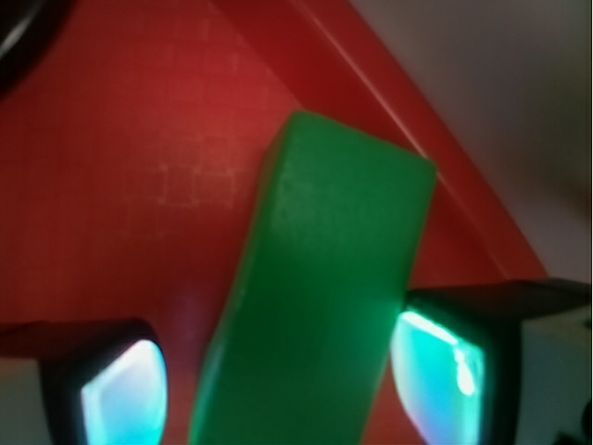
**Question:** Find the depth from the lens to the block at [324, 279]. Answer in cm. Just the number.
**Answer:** 7.0

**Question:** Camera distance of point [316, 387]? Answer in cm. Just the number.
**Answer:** 7.0

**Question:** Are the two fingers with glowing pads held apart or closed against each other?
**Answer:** The two fingers are held apart, with the green block between them.

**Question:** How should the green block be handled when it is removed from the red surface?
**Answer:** It should be held steadily by its two long opposite sides and lifted straight up.

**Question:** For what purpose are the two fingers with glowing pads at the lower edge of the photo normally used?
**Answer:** Gripping and holding objects

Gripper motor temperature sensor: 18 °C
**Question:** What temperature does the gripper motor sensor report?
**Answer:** 18 °C

